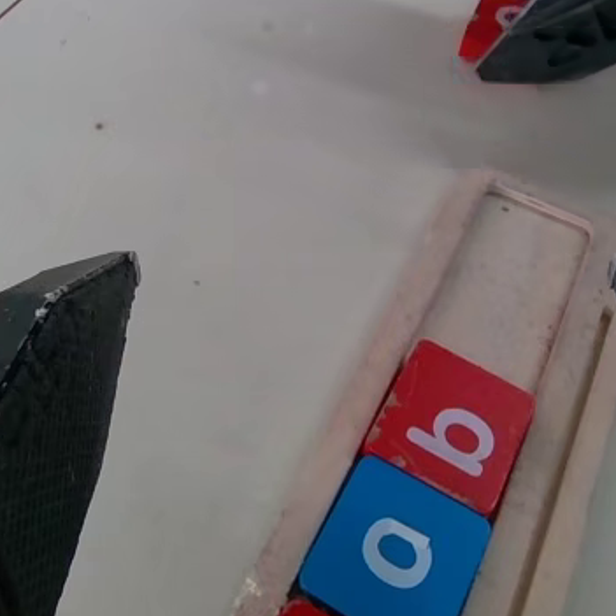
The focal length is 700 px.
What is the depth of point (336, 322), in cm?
17.3
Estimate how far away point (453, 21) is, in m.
0.243
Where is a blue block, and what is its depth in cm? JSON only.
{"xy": [395, 553], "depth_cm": 13.8}
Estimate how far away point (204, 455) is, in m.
0.151
